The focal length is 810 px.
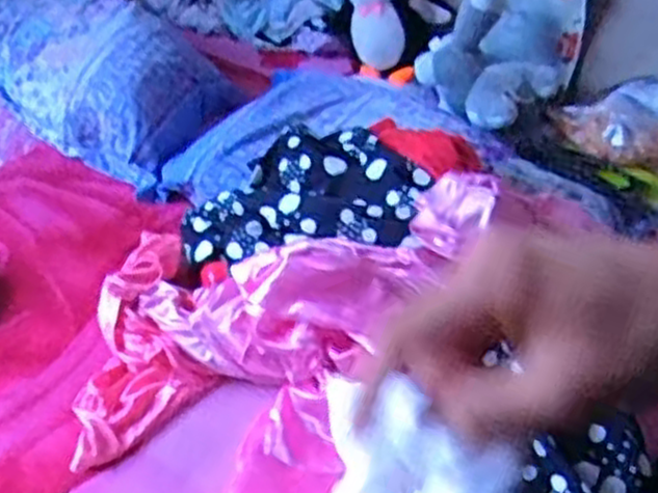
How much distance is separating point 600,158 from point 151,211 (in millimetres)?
672

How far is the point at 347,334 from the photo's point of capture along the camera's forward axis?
89.5 cm

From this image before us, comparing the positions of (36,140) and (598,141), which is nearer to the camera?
(598,141)

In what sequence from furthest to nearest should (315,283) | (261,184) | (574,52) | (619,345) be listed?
(574,52) → (261,184) → (315,283) → (619,345)

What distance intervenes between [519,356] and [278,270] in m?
0.652

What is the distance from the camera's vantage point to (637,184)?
3.887ft

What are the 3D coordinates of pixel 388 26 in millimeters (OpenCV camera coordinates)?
(104, -387, 1423)

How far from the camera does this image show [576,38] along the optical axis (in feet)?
4.226

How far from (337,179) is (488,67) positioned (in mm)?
378

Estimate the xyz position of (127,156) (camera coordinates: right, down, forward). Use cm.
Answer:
(-31.0, -13.9, 126.0)

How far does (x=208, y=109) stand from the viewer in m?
1.323

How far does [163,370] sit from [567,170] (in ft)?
2.150

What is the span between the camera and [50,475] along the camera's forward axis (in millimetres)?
885

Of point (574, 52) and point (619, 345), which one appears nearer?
point (619, 345)

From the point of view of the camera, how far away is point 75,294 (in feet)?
3.617

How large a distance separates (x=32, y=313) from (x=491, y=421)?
0.925 metres

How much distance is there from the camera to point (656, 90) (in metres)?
1.208

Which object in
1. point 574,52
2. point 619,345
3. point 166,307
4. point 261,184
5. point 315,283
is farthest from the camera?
point 574,52

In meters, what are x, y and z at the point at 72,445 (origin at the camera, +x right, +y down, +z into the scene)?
(-0.282, 0.219, 0.908)

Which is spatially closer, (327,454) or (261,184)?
(327,454)

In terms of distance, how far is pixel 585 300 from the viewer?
260 mm

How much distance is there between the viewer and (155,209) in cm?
120.9

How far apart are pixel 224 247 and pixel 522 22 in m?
0.631
